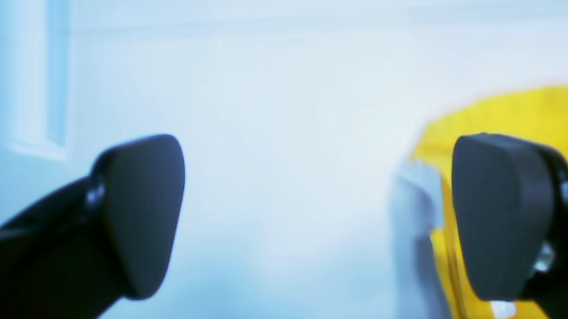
What's the camera's distance to the spot at (259,63)?
a) 15.1 centimetres b) 28.3 centimetres
b
What's the camera's distance to the spot at (298,210)?
a) 27.1 centimetres b) 15.4 centimetres
a
What's the camera's distance to the spot at (311,100)?
a) 5.3 centimetres b) 26.3 centimetres c) 15.4 centimetres d) 9.0 centimetres
b
What's the camera's distance to the spot at (544,49)?
a) 9.8 centimetres b) 5.3 centimetres c) 33.7 centimetres d) 18.2 centimetres
d
